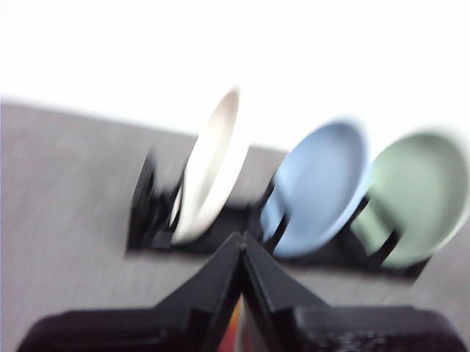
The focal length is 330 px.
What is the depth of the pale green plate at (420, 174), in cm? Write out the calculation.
True size ≈ 20.1 cm
Edges: (392, 267), (439, 135)
Size in the image = √((439 - 392)² + (267 - 135)²) = 140 px
Depth = focal length · true size / size in the image = 330 · 20.1 / 140 = 47.4 cm
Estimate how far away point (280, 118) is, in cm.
77.8
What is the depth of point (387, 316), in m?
0.055
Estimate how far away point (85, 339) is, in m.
0.052
